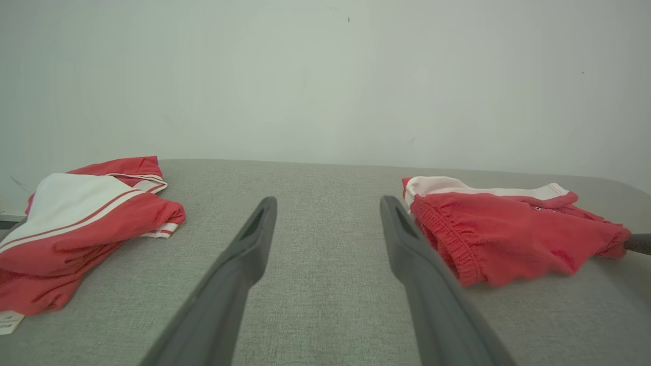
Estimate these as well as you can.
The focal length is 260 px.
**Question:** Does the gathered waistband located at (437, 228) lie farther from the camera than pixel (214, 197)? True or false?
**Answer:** False.

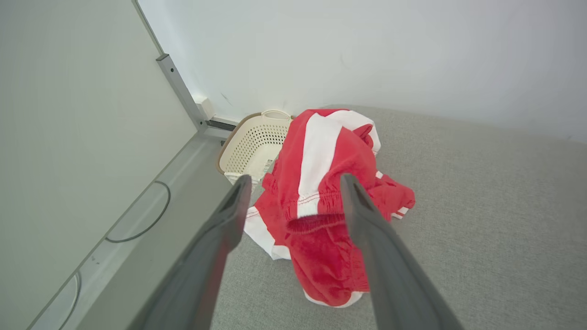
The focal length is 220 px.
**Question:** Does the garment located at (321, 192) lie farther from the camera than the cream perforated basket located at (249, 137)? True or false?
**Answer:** False.

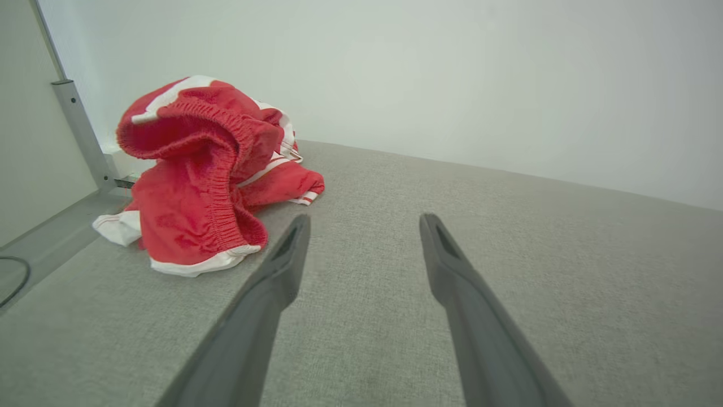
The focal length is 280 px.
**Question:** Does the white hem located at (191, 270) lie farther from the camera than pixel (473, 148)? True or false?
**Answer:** False.

